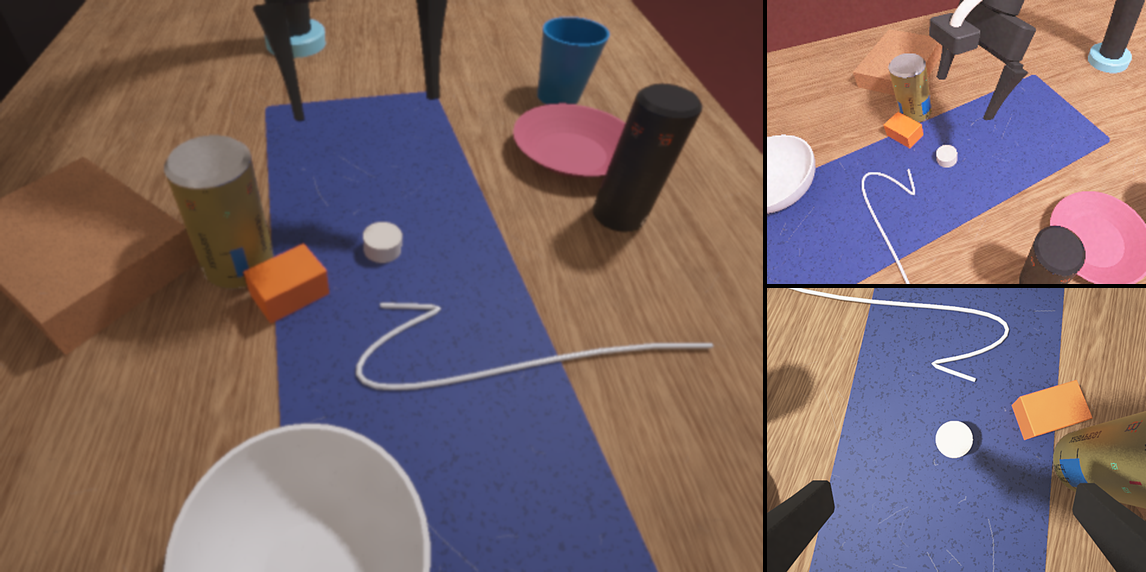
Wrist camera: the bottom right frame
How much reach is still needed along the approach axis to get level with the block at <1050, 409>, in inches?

4.5 inches.

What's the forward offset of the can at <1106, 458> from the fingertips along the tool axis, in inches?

Estimated 1.9 inches.

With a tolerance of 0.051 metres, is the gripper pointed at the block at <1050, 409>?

Nope

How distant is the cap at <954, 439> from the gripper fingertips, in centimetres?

It's 11.5 centimetres.

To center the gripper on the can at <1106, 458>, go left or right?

That's right.

